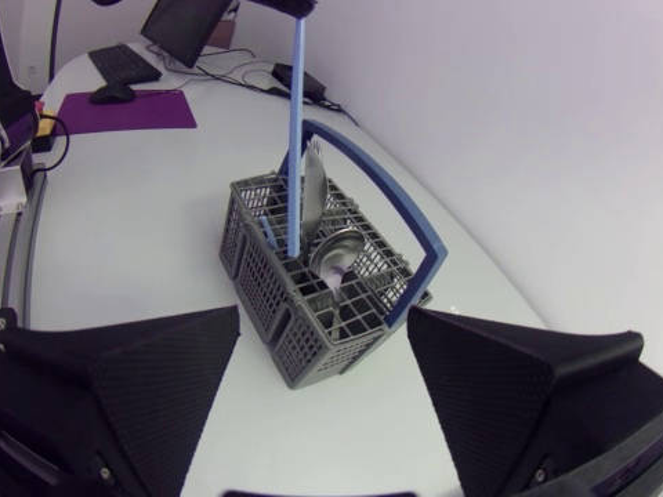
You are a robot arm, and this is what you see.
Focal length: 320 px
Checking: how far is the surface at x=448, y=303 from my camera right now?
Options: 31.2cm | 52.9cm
52.9cm
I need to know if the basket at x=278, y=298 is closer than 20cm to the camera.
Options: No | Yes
No
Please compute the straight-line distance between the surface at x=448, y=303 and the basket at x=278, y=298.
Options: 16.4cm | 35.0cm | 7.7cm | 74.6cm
35.0cm
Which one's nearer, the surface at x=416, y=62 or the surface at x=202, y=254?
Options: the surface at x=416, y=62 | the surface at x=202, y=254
the surface at x=202, y=254
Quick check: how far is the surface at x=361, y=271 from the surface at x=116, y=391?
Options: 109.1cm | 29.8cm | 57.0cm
29.8cm
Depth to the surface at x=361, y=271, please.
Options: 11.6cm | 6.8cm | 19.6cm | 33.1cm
33.1cm
